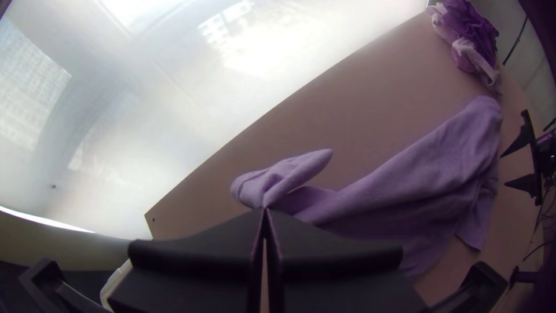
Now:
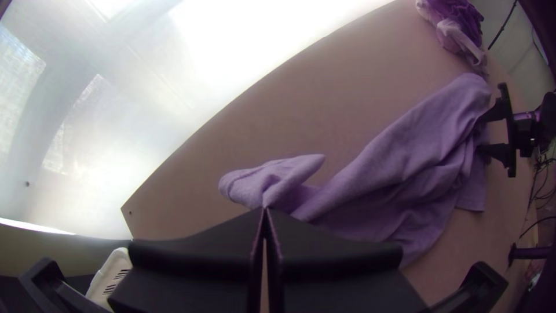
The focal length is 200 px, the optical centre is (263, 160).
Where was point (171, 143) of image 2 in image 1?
[195, 156]
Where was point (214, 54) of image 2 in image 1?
[238, 73]
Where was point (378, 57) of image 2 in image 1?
[395, 79]
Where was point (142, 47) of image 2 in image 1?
[168, 66]
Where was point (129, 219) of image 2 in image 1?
[152, 225]
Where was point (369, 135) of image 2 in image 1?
[382, 160]
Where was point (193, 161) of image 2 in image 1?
[217, 177]
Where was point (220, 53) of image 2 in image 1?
[244, 72]
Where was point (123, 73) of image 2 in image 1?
[151, 89]
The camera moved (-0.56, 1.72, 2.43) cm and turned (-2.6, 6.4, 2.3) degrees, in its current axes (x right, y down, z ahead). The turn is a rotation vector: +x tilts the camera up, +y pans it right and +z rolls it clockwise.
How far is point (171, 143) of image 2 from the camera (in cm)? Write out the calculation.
Same point in image 1: (195, 156)
Lens distortion: too large to triangulate
Depth ~ 47.9 cm
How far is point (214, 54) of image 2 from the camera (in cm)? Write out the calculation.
Same point in image 1: (238, 73)
Lens distortion: too large to triangulate
Depth ~ 39.9 cm
